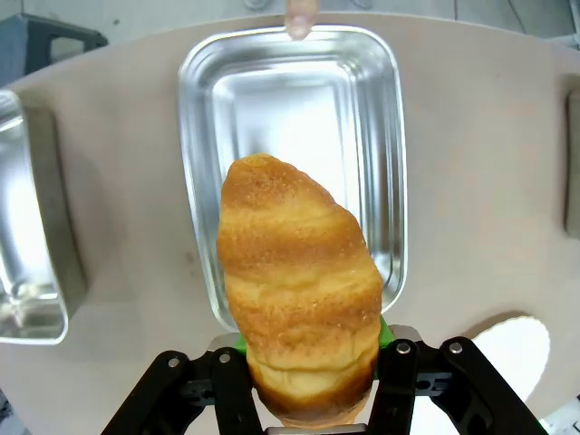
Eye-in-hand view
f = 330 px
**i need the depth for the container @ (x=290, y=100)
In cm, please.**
approximately 21.9 centimetres

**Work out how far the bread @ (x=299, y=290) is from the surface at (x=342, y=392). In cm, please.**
approximately 3.9 centimetres

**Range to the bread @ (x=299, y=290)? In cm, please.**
approximately 9.8 centimetres

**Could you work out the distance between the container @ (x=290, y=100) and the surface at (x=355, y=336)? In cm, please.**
approximately 17.2 centimetres

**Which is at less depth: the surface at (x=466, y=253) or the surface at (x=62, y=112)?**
the surface at (x=62, y=112)

